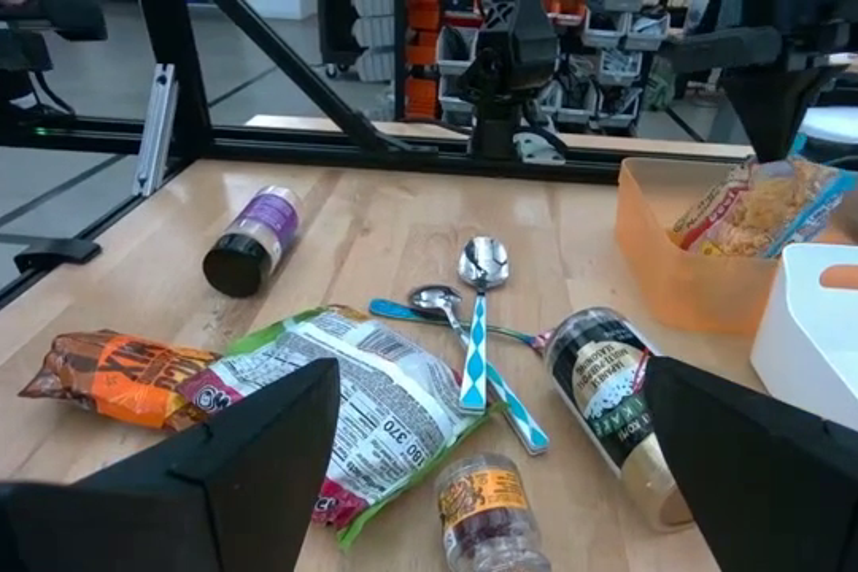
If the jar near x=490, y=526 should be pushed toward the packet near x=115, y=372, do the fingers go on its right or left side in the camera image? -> right
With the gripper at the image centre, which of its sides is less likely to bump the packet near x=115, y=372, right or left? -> right
